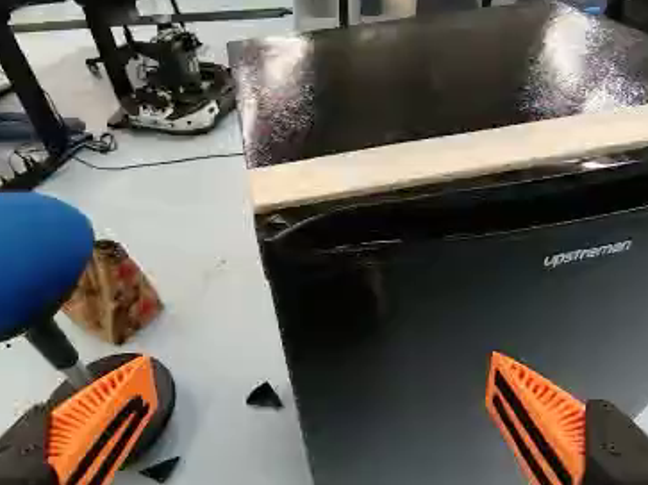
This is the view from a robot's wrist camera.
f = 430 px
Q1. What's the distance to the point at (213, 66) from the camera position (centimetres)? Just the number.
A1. 245.6

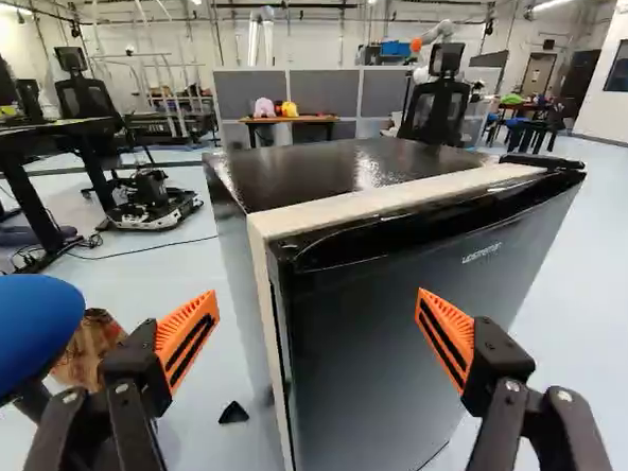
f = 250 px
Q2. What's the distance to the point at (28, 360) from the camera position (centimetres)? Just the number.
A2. 35.9

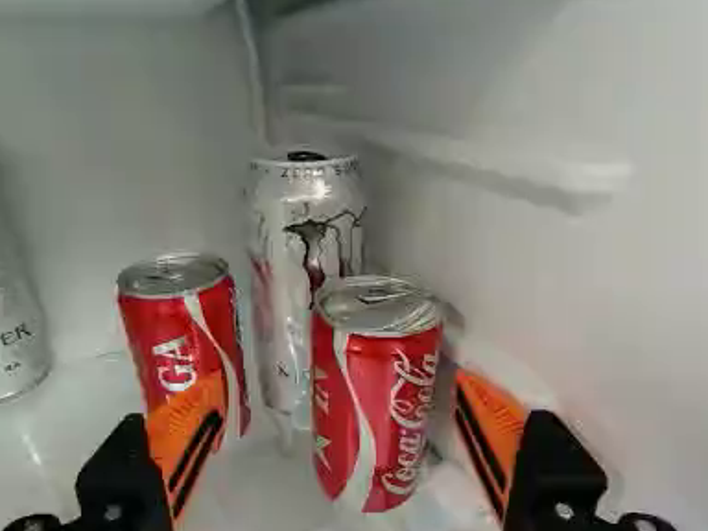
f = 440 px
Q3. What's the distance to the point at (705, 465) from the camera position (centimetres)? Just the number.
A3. 12.2

